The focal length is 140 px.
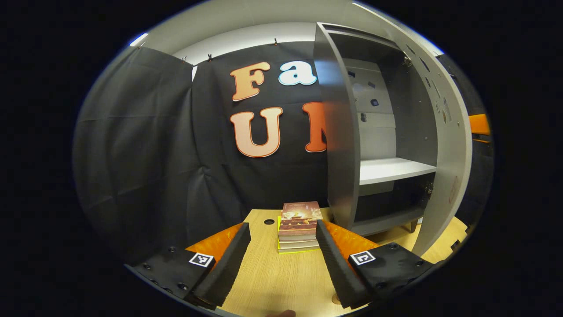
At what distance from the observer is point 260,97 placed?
31.45 inches

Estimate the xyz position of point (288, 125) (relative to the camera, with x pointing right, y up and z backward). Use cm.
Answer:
(2.6, 23.1, -80.1)

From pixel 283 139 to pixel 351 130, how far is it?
53.5cm

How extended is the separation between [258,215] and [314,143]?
0.59 metres

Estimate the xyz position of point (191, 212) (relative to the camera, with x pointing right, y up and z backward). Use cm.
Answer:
(-57.3, -36.4, -68.8)

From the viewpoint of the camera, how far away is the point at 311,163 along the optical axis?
32.00 inches

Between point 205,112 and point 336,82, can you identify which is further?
point 205,112

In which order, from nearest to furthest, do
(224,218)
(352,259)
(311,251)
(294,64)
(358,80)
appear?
(352,259)
(311,251)
(358,80)
(294,64)
(224,218)

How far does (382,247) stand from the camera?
0.06 m

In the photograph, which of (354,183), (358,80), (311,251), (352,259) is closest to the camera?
(352,259)

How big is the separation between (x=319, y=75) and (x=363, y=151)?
1.504 ft

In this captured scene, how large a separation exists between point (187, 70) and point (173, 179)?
3.121ft

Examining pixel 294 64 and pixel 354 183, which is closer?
pixel 354 183

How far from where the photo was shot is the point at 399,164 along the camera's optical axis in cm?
41.4

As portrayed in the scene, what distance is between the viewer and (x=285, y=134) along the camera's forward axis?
31.93 inches

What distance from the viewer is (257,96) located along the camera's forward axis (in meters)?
0.80

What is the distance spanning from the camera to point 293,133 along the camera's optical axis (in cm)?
80.2

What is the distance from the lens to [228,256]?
0.08 meters

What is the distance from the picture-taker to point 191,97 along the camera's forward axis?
0.78m

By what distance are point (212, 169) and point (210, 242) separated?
2.848ft

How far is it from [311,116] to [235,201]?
82.1 cm

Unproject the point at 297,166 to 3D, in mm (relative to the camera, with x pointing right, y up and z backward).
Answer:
(80, -34, -825)

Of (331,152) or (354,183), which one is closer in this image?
(354,183)
